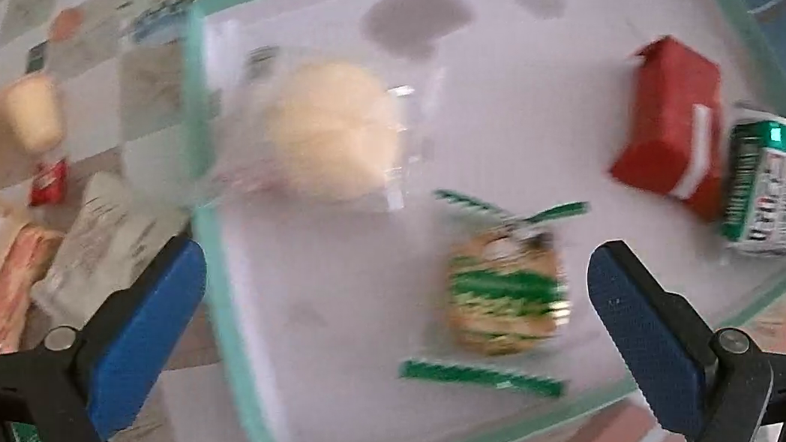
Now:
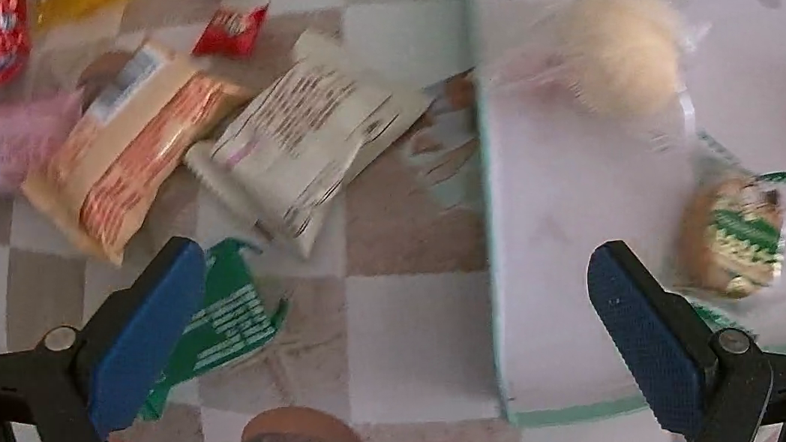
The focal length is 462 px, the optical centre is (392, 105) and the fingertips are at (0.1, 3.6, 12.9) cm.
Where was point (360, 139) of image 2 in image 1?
[130, 263]
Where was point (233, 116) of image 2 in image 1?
[54, 256]
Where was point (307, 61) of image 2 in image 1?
[93, 202]
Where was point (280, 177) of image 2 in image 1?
[84, 301]
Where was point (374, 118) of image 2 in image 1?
[141, 243]
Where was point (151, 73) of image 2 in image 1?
out of view
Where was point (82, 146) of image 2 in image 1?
out of view
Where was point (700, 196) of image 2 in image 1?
[448, 259]
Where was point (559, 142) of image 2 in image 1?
[297, 233]
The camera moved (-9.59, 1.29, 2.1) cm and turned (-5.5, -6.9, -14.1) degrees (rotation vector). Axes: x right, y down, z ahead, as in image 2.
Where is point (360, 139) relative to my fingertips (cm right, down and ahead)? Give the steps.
In image 1: (130, 263)
Lens distortion: too large to triangulate
Estimated depth ~ 17.3 cm
Right of the camera = (x - centre x) * depth / focal length = (360 - 392) * 17.3 / 462 = -1.2 cm
Down from the camera = (y - centre y) * depth / focal length = (139 - 105) * 17.3 / 462 = 1.3 cm
From the fingertips = (right, down, depth) - fingertips = (-1.2, 1.3, 17.3) - (0.1, 3.6, 12.9) = (-1.3, -2.3, 4.4) cm
Between the fingers? no
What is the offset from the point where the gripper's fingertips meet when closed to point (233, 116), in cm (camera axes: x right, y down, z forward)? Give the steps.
In image 1: (54, 256)
Lens distortion: too large to triangulate
Estimated depth ~ 19.1 cm
Right of the camera ~ -6.9 cm
Down from the camera ~ 0.5 cm
From the fingertips = (right, down, depth) - fingertips = (-6.9, 0.5, 19.1) - (0.1, 3.6, 12.9) = (-7.0, -3.1, 6.2) cm
Between the fingers? no
